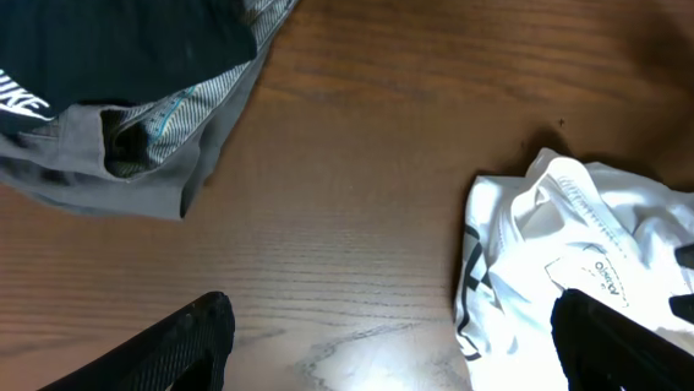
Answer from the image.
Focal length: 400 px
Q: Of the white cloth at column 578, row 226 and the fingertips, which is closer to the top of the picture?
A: The white cloth at column 578, row 226 is nearer the top of the picture than the fingertips.
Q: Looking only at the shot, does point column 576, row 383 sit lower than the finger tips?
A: Yes.
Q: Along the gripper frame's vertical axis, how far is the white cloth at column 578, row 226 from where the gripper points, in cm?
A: Move 7.6 cm down.
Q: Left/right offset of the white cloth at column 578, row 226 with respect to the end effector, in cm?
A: 12.2 cm to the right, more or less.
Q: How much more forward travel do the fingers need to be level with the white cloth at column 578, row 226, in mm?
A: 149 mm.
